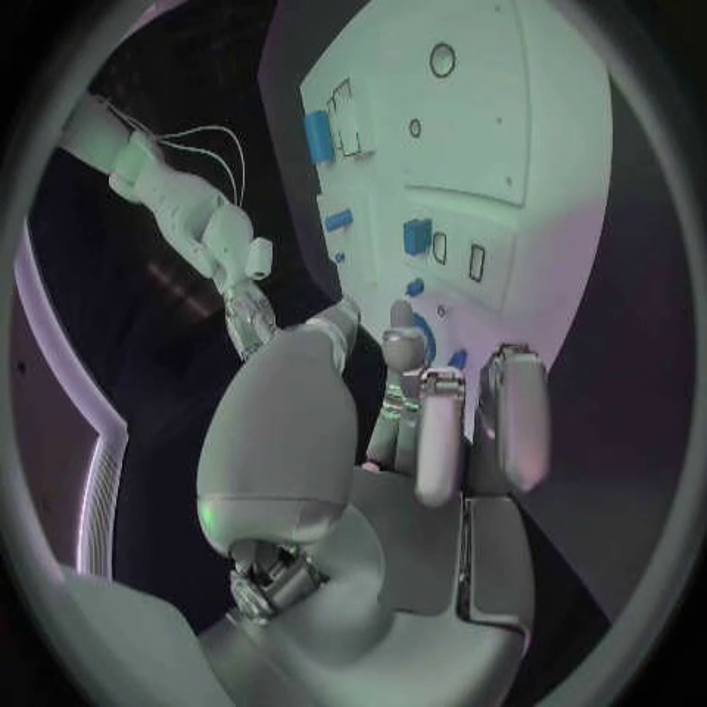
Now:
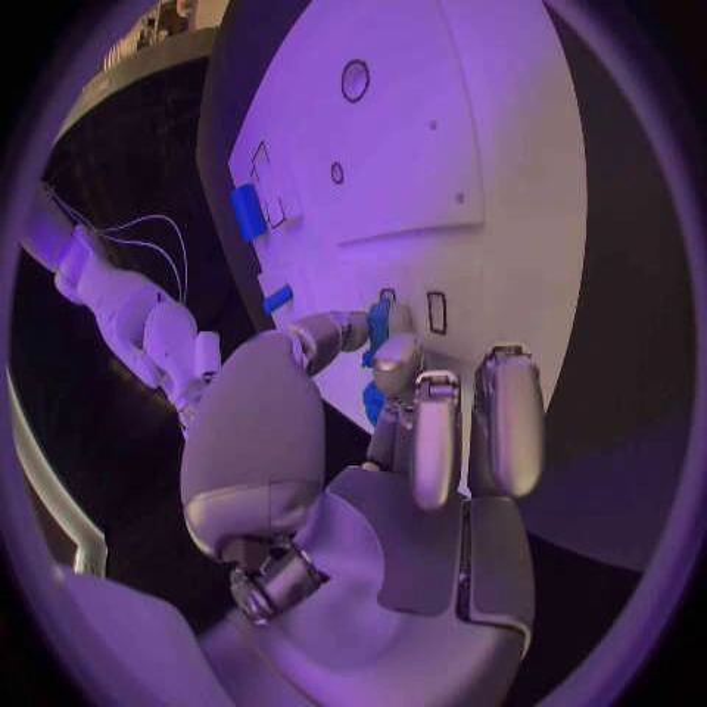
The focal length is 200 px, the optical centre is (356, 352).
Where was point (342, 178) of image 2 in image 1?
[419, 134]
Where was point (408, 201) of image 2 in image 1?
[470, 170]
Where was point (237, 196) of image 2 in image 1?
[310, 121]
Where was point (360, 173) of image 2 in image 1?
[434, 135]
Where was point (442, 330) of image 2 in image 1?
[478, 279]
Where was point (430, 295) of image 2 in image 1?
[474, 247]
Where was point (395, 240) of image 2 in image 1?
[454, 196]
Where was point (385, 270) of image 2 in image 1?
[441, 217]
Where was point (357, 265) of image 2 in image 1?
[418, 207]
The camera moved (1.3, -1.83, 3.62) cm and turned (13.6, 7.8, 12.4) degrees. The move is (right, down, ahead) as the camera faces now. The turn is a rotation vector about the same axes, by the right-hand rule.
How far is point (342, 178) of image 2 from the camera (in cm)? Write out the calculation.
Match in image 1: (419, 134)
Lens distortion: too large to triangulate
Estimated depth ~ 11.7 cm
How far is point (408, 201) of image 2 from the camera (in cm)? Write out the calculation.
Match in image 1: (470, 170)
Lens distortion: too large to triangulate
Estimated depth ~ 9.6 cm
